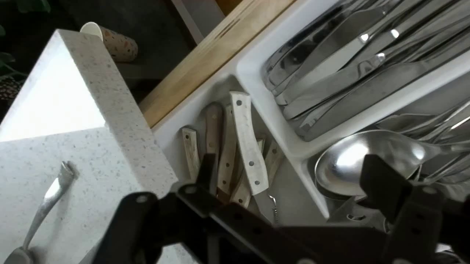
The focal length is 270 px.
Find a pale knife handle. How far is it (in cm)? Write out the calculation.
Pixel: (252, 155)
Endpoints: (237, 92), (260, 192)
Apparent span = sqrt((260 - 237)^2 + (192 - 92)^2) = 103 px
True span: about 11.1 cm
Depth = focal length * true span / apparent span = 270 * 11.1 / 103 = 29.1 cm
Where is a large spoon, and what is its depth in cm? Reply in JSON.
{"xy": [62, 180], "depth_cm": 24.3}
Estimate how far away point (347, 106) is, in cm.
25.8
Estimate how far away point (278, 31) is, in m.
0.255
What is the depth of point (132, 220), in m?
0.094
